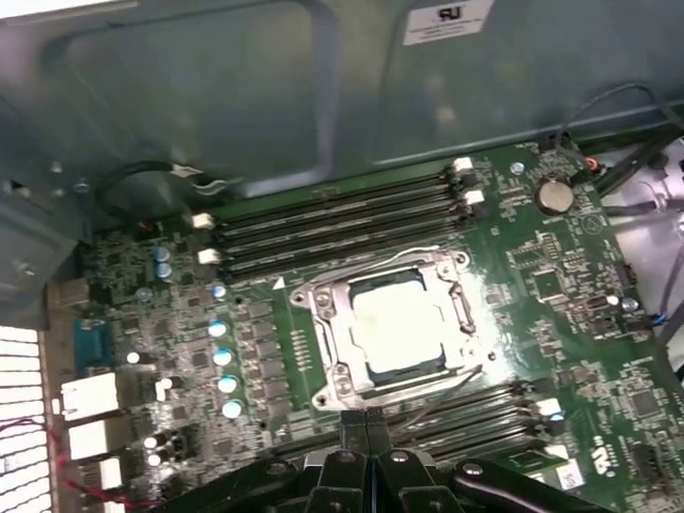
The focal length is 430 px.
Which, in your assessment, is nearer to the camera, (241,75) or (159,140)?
(241,75)

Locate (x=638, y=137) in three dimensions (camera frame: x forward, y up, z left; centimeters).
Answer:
(28.2, 8.3, -20.1)

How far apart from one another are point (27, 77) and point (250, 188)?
0.122 meters

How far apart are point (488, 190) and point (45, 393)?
9.84 inches

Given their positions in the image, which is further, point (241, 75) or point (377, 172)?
point (377, 172)

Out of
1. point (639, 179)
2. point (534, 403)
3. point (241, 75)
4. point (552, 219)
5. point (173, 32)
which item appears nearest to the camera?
point (173, 32)

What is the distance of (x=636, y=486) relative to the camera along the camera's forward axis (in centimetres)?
21.6

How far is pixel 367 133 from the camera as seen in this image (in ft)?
0.697

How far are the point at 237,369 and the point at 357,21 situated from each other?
0.558 ft

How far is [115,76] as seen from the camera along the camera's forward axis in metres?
0.140

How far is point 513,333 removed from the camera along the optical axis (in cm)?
23.3

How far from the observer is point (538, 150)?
261mm

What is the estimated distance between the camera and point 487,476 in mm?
105

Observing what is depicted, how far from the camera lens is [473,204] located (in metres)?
0.234

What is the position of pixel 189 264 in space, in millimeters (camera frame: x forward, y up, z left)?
(235, -2, 83)

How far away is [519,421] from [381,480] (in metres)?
0.142

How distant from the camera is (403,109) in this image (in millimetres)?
198
